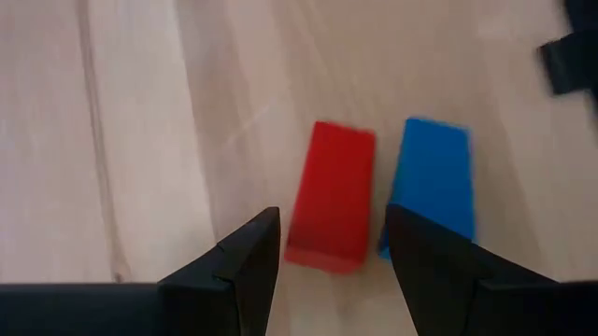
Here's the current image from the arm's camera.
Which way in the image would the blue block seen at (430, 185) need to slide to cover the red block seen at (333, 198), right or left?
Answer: left
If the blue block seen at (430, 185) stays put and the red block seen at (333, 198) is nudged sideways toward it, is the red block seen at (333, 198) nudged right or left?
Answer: right
